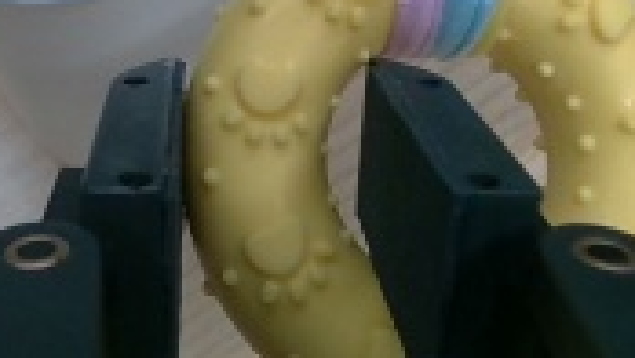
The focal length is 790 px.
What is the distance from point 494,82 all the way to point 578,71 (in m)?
0.24

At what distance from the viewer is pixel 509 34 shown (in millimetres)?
94

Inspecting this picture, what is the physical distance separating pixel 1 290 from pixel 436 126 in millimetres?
47

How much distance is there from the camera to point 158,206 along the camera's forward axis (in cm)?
7.4

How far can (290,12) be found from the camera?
0.292ft

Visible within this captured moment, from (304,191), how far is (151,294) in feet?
0.08

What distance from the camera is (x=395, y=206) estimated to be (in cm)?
9.0

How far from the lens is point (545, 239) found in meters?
0.08

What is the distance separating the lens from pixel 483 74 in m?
0.33

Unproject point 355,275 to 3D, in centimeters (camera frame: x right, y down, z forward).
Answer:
(0.4, 1.1, 9.4)

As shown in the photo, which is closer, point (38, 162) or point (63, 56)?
point (63, 56)

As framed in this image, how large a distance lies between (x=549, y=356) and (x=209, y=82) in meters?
0.04

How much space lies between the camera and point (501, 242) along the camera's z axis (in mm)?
78

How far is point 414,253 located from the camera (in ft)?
0.28

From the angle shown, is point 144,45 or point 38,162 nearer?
point 144,45

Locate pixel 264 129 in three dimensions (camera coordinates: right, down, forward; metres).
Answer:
(-0.006, -0.006, 0.089)

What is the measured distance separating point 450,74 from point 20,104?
17.5 cm

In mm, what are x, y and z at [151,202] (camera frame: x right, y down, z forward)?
(-16, 2, 73)

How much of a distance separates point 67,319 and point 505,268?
41mm

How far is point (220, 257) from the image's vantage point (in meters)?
0.09
